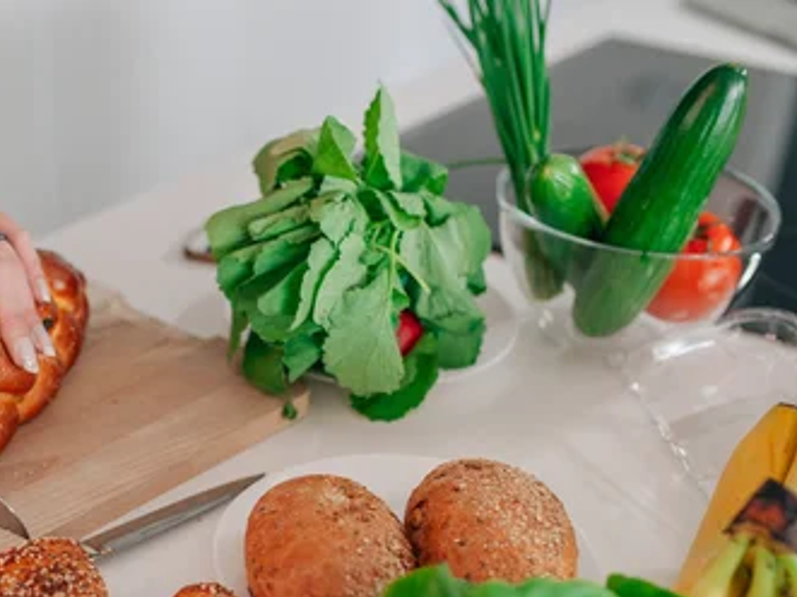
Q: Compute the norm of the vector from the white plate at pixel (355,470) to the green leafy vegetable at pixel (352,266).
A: About 12.0 cm
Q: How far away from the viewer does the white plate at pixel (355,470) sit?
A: About 115.9 cm
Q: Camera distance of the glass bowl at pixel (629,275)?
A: About 124.9 cm
